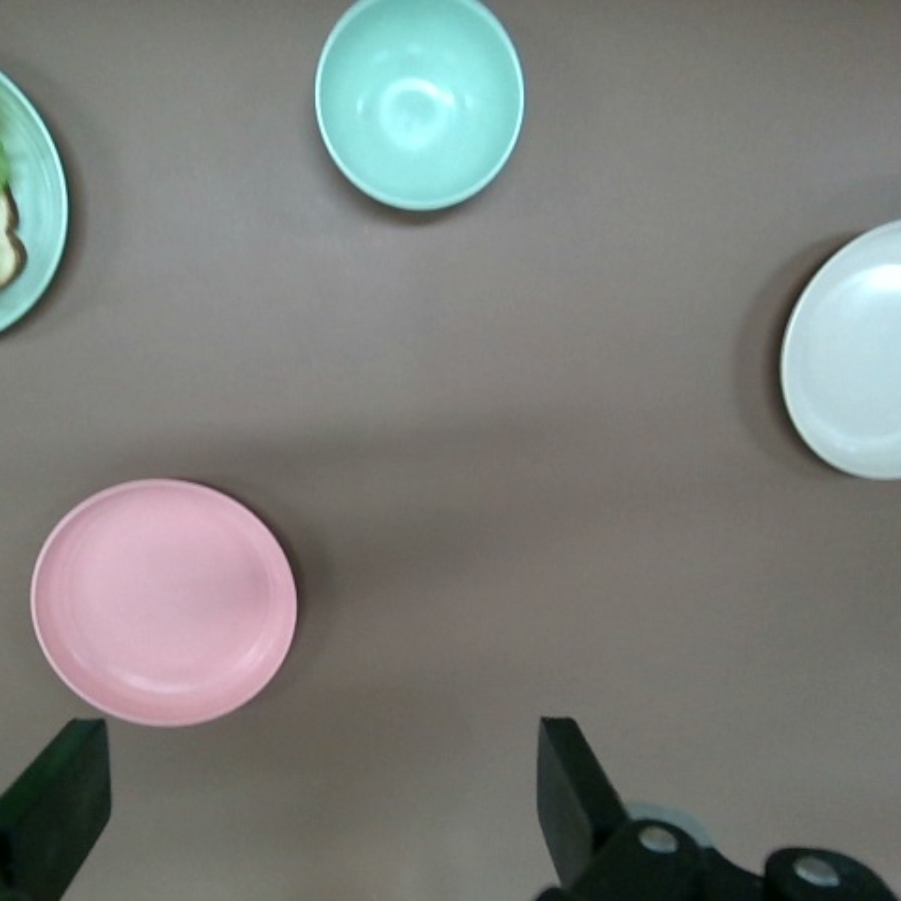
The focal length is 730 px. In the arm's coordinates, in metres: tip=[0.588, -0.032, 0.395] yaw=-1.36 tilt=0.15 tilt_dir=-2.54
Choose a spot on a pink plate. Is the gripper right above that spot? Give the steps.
Pink plate: at (164, 586)
Spot straight below the gripper: (326, 420)
Error right in the picture ~ -0.131 m
Error up in the picture ~ -0.126 m
Picture right, in the arm's axes = (cos(yaw), sin(yaw)) = (cos(-1.36), sin(-1.36)) = (0.209, -0.978)
Picture up, in the arm's axes = (-sin(yaw), cos(yaw)) = (0.978, 0.209)
Move = error right * picture right + error up * picture up = -0.131 * (0.209, -0.978) + (-0.126) * (0.978, 0.209) = (-0.151, 0.102) m
Target = tip + move = (0.588, -0.032) + (-0.151, 0.102) = (0.437, 0.070) m
Distance to move = sqrt((-0.151)**2 + 0.102**2) = 0.182 m
Lined up (within 0.02 m)? 0.182 >= 0.02, so no
